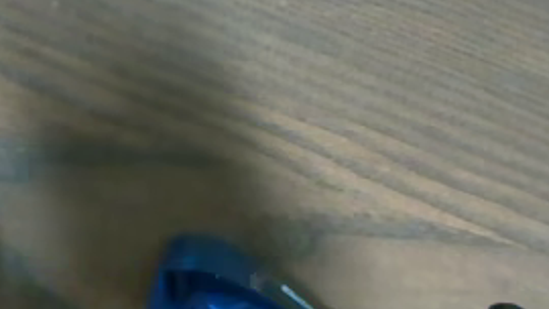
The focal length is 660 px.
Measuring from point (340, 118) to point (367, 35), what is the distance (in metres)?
0.037

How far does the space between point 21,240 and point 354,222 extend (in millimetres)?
108

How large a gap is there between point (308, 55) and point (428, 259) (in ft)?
0.264

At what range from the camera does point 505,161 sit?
26.1 cm

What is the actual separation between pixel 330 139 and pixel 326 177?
1.4 cm

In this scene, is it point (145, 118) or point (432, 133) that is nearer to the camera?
point (145, 118)

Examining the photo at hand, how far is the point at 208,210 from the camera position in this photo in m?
0.210

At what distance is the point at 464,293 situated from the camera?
0.776ft

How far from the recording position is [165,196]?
8.10 inches

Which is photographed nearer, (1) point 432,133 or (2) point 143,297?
(2) point 143,297

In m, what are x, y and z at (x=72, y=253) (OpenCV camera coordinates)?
(-0.059, 0.029, 0.189)

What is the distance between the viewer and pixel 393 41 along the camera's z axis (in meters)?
0.258

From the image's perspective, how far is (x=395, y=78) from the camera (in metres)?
0.253

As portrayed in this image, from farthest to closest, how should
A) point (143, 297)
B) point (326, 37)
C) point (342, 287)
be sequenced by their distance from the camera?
point (326, 37), point (342, 287), point (143, 297)

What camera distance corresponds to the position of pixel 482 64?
0.891 feet

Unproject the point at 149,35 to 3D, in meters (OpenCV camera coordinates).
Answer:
(-0.043, -0.040, 0.219)

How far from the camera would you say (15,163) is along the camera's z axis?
190mm

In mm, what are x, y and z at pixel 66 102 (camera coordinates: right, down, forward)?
(-66, -16, 202)

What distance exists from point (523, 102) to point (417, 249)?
8.0 cm

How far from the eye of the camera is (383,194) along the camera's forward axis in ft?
0.775

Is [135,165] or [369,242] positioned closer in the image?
[135,165]

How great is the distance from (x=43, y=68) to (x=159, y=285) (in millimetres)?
77

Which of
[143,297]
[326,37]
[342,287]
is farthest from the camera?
[326,37]
